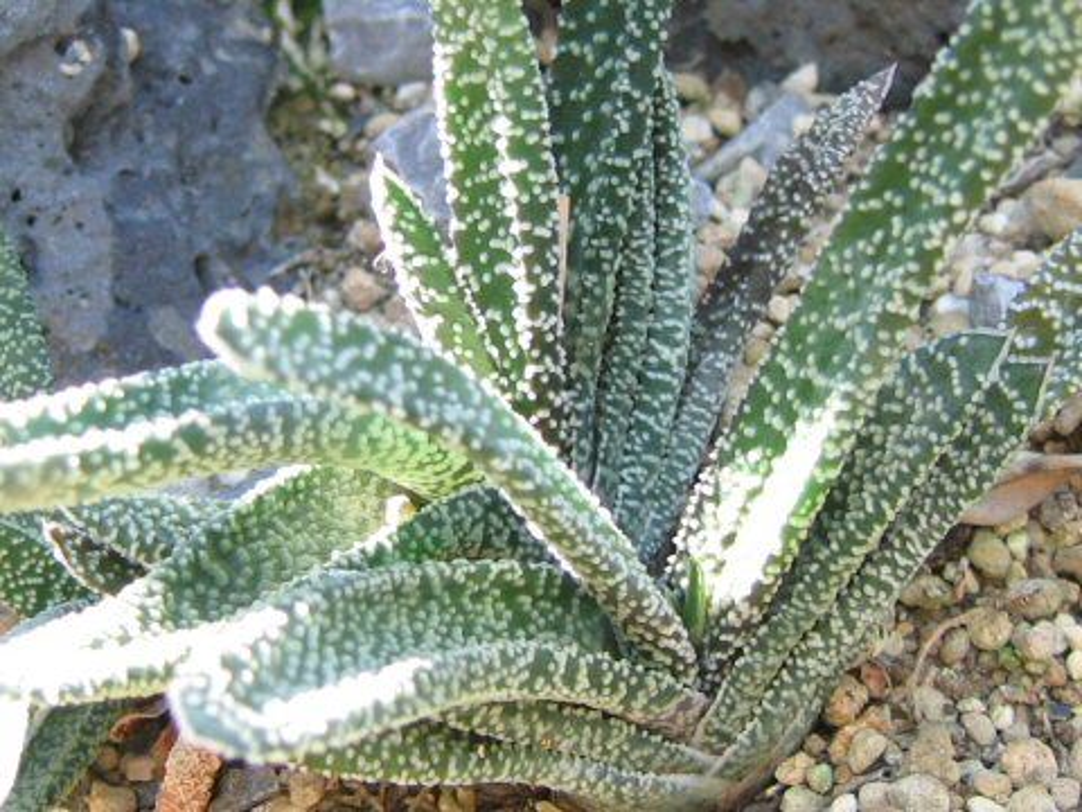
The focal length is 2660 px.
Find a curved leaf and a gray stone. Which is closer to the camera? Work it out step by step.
Curved leaf: at (460, 427), depth: about 42.8 cm
Gray stone: at (418, 159), depth: about 67.7 cm
Depths: 42.8 < 67.7
Closer to the camera: curved leaf
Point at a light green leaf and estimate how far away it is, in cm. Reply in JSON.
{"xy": [409, 657], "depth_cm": 45.1}
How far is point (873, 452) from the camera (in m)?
0.505
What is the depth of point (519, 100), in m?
0.498
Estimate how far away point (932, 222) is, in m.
0.454
